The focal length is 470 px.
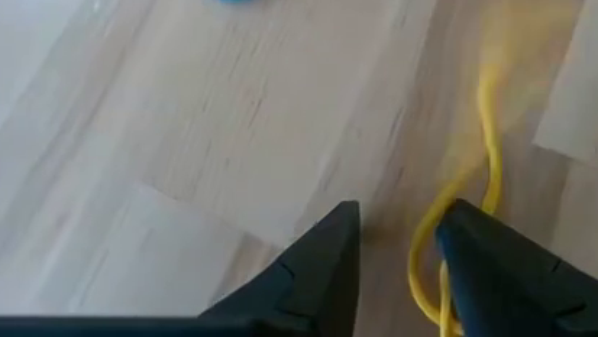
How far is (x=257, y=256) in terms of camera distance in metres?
0.108

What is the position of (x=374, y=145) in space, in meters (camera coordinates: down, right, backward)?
(-0.005, 0.017, -0.106)

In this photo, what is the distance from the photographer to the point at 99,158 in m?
0.121

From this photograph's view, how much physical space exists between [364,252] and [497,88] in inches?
1.88

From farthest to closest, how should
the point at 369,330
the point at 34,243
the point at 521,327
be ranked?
the point at 34,243 → the point at 369,330 → the point at 521,327

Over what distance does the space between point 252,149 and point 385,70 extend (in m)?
0.036

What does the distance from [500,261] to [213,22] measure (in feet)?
0.290

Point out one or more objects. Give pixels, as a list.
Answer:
- yellow band [493, 148]

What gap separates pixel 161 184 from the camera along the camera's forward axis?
116 mm

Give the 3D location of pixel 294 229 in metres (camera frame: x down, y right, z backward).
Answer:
(0.013, -0.001, -0.107)

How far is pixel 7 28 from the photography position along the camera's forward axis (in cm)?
13.3

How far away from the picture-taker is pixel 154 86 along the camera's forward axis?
4.75 inches

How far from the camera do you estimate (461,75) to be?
10.4 cm

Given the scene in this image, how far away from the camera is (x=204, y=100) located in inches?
4.61

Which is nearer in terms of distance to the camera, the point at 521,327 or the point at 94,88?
the point at 521,327

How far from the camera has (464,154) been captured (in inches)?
3.97

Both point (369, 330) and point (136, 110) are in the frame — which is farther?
point (136, 110)

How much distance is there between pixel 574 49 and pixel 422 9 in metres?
0.037
